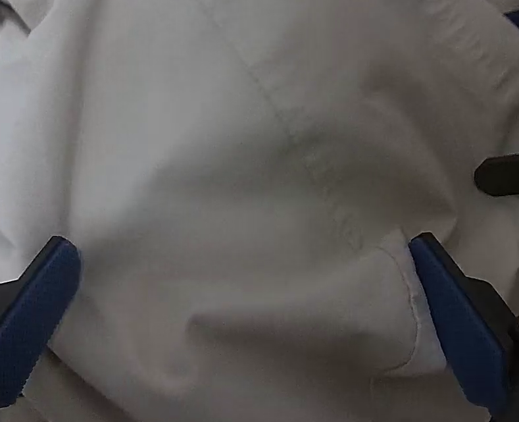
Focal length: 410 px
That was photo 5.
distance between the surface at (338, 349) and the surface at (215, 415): 0.039 meters.
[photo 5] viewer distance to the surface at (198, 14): 0.125 meters.
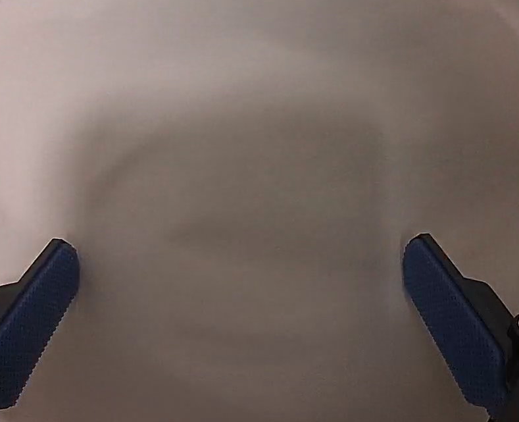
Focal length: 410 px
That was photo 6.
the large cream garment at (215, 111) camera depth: 0.123 meters.
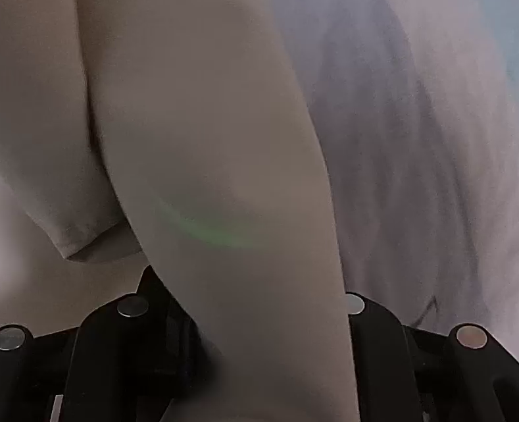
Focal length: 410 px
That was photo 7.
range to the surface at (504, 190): 0.308 meters.
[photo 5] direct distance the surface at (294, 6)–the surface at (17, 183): 0.108 meters.
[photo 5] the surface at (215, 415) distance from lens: 0.103 meters.
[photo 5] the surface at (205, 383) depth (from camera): 0.104 meters.
